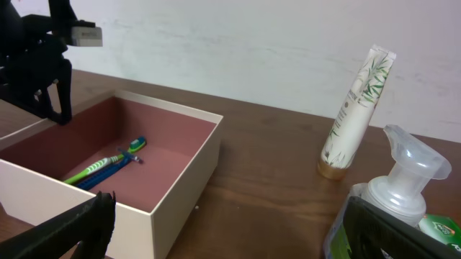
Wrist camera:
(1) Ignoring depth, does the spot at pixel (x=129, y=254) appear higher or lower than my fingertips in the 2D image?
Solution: lower
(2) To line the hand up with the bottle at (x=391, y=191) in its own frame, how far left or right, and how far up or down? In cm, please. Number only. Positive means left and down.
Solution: -13, 5
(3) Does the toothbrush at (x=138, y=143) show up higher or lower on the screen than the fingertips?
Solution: higher
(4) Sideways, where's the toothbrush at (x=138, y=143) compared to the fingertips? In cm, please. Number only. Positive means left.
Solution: 15
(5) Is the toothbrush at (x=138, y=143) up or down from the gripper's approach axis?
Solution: down
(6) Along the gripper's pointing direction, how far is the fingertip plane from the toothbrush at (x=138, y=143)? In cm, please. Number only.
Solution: 27
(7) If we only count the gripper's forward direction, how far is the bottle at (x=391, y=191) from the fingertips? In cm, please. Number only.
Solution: 8
